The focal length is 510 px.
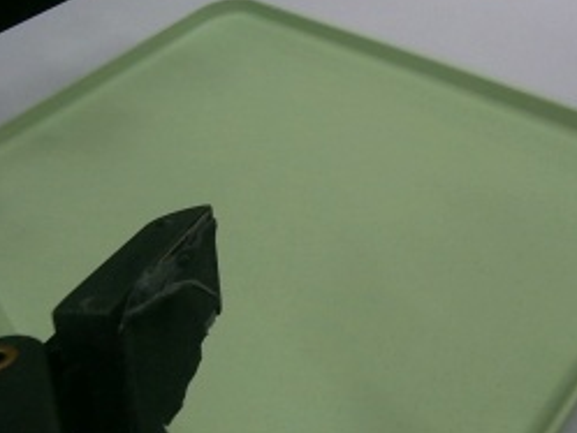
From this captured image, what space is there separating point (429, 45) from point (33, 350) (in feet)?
1.03

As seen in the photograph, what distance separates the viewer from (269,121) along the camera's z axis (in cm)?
31.7

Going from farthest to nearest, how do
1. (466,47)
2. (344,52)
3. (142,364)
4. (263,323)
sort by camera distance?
(344,52) → (466,47) → (263,323) → (142,364)

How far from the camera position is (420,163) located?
25.6cm

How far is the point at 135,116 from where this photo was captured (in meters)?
0.36

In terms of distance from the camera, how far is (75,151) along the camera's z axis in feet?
1.16

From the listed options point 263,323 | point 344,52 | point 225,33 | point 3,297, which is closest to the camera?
point 263,323

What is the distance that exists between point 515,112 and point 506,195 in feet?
0.19

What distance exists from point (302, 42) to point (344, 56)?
42mm

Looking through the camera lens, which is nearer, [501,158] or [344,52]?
[501,158]

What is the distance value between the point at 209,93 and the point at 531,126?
213 mm

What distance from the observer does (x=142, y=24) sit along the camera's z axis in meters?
0.46

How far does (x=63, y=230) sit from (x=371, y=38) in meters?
0.22

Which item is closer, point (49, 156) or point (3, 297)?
point (3, 297)

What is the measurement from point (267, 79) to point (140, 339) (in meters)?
0.30

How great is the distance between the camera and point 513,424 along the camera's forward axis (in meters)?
0.17

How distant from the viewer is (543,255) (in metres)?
0.20

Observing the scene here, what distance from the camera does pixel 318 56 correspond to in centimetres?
34.8

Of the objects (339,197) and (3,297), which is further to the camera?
(3,297)

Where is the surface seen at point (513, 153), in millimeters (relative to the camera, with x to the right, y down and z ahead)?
(114, -32, 241)

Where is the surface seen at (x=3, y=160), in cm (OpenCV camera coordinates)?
(-18.9, -3.8, 37.0)

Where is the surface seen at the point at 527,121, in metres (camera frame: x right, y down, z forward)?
(0.126, -0.051, 0.251)

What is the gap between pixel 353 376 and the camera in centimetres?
19.8
